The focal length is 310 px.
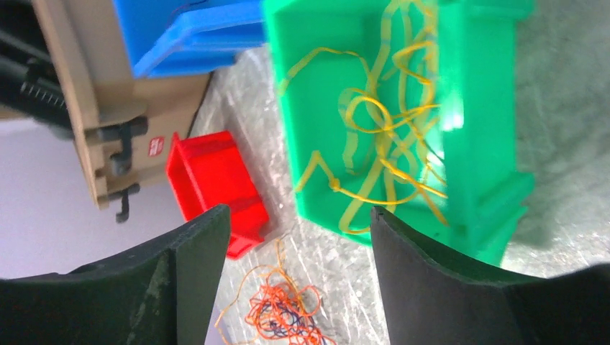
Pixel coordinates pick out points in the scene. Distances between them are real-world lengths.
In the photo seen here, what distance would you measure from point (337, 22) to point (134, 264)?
0.19 m

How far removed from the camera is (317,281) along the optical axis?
375 mm

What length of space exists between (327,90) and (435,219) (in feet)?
0.37

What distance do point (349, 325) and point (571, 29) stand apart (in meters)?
0.32

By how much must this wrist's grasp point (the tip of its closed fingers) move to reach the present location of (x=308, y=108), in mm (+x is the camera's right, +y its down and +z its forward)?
(4, -60, 54)

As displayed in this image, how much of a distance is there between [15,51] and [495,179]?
632mm

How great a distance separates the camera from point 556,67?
5.91 inches

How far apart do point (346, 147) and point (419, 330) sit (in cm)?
15.8

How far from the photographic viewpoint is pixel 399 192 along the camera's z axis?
0.792 ft

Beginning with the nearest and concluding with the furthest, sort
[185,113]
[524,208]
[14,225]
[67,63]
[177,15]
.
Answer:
[524,208], [67,63], [177,15], [185,113], [14,225]

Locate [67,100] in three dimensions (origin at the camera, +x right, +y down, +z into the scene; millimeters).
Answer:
(-272, -79, 345)

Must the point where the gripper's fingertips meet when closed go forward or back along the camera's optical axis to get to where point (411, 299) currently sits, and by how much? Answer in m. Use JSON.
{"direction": "back", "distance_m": 0.062}

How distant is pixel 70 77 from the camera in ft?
1.06

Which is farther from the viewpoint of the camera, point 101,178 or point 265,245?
point 101,178

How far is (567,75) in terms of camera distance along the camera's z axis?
0.15m

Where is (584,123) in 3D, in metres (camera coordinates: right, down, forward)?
(0.131, -0.023, 0.147)

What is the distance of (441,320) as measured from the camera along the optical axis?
0.07 m

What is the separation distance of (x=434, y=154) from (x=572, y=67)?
0.08m

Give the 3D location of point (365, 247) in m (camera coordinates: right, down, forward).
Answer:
(0.051, 0.072, 0.294)

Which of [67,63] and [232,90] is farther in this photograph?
[232,90]

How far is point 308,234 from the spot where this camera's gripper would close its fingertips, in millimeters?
222

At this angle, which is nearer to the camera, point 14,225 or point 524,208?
point 524,208

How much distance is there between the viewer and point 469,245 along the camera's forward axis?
0.12m

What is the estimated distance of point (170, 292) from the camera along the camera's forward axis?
0.09 meters

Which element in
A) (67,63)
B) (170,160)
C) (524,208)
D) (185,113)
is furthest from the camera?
(185,113)

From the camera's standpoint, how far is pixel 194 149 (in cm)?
41.1

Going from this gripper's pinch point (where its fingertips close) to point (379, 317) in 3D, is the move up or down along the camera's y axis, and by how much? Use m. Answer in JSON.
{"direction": "down", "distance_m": 0.124}
